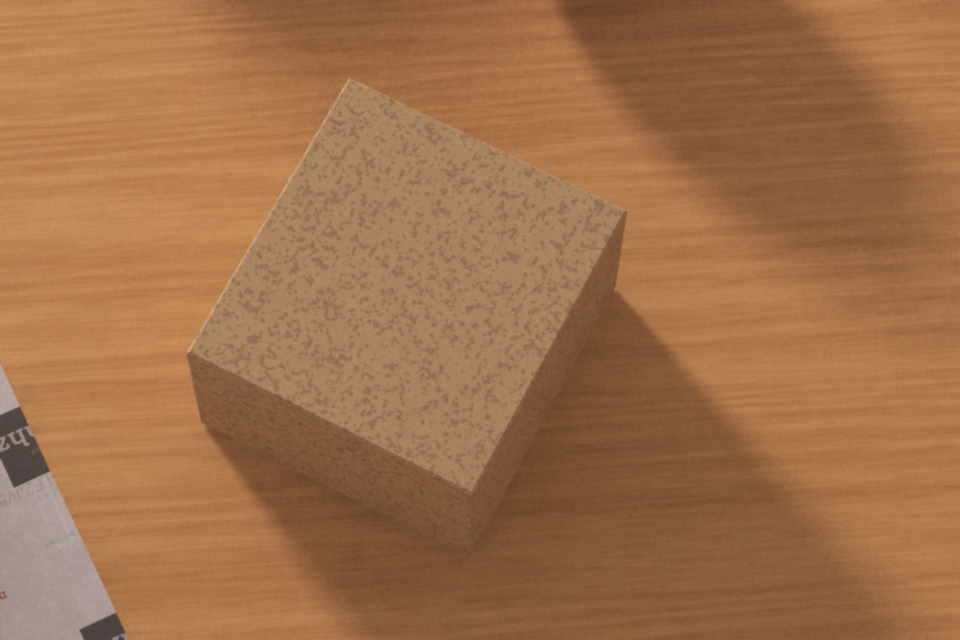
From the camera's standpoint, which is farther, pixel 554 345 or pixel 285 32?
pixel 285 32

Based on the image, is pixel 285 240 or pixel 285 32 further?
pixel 285 32

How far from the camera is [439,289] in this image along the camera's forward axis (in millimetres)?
955

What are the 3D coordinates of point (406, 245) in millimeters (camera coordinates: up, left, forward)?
(24, 23, 960)

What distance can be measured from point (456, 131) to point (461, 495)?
0.396ft

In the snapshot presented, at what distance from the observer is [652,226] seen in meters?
1.037

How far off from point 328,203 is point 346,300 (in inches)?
1.33

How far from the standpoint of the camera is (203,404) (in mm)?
988

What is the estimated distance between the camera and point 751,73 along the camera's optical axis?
3.472 feet

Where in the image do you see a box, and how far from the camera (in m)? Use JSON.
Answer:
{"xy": [407, 315], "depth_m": 0.951}

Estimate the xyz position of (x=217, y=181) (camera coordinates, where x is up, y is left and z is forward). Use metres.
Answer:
(0.048, 0.090, 1.040)

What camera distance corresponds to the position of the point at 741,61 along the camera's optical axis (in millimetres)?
1060

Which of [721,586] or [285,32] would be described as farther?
[285,32]

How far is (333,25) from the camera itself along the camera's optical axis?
1.062 meters

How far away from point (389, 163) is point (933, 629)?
9.17 inches

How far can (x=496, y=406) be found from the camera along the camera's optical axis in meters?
0.941

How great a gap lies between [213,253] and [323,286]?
8.8 centimetres

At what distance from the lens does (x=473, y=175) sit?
96.9cm
